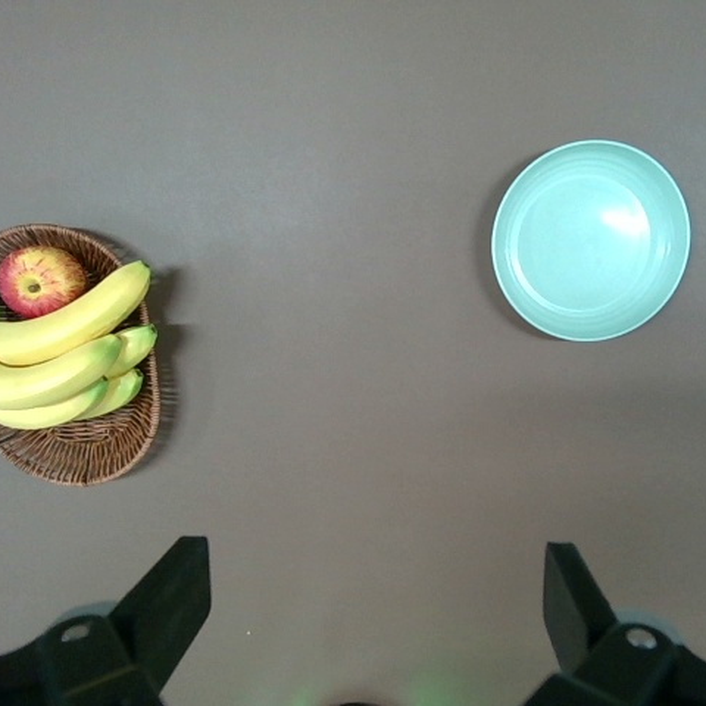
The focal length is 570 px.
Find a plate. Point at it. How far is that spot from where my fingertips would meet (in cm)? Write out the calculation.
Where the fingertips would meet: at (377, 575), depth ≈ 16.4 cm
Plate: at (590, 246), depth ≈ 59.0 cm
Ahead = object depth − fingertip depth = 59.0 − 16.4 = 42.6 cm
Right of the fingertips ≈ 19.4 cm
Down from the fingertips ≈ -18.0 cm
Total distance = √(ahead² + right² + down²) = √(42.6² + 19.4² + (-18.0)²) = 50.2 cm
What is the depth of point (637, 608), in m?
0.674
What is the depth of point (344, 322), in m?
0.616
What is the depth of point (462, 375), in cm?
62.5
